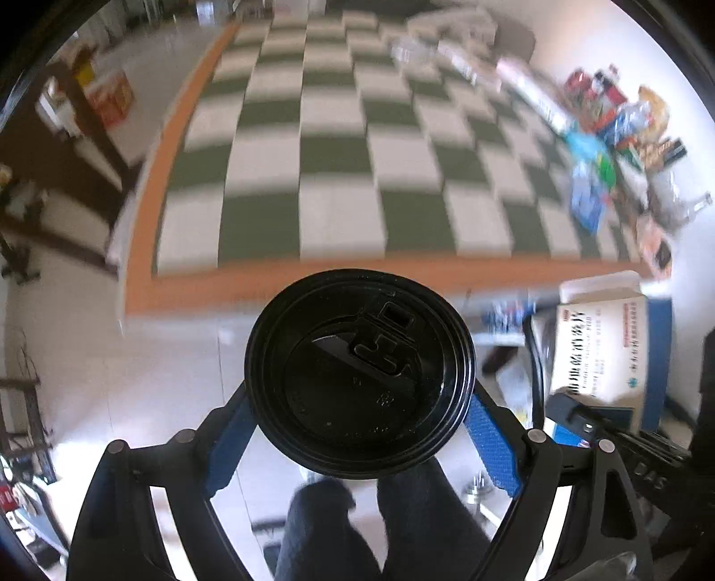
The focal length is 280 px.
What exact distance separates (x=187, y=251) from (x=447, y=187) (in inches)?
10.05

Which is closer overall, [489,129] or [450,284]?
[450,284]

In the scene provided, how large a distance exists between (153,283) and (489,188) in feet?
1.16

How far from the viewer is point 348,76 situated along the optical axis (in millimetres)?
274

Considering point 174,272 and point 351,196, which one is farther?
point 351,196

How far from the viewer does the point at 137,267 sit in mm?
183

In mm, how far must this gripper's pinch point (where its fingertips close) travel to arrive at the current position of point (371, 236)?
136

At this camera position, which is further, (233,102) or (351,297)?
(233,102)

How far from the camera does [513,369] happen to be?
38.96 inches

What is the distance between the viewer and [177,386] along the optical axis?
78.7cm

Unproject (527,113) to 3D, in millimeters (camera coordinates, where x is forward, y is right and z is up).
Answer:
(342, 310, 363)

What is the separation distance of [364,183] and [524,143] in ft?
0.96

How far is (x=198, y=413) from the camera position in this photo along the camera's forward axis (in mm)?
784

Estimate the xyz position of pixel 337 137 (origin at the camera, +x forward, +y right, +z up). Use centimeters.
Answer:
(24.4, -2.4, 17.6)

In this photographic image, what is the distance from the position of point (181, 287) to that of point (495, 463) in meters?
0.24

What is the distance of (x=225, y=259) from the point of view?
7.88 inches

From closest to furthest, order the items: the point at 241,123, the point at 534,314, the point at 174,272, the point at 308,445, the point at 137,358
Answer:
the point at 308,445 → the point at 174,272 → the point at 241,123 → the point at 534,314 → the point at 137,358

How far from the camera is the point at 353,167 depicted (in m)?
0.24

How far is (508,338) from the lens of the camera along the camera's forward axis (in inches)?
28.19

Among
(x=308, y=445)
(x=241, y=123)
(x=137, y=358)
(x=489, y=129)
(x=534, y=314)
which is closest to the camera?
(x=308, y=445)

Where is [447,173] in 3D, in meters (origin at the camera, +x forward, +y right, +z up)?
(0.259, 0.093, 0.144)

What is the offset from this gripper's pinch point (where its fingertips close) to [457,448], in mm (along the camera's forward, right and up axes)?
(784, 372, -506)

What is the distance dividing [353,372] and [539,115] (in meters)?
0.60

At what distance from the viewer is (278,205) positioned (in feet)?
0.71

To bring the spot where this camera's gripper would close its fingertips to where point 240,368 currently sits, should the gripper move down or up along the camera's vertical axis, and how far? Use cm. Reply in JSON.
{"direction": "down", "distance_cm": 16.6}

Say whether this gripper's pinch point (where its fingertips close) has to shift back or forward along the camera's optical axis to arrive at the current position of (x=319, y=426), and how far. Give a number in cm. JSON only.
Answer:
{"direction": "back", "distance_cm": 3.2}

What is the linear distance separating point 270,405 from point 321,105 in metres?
0.31
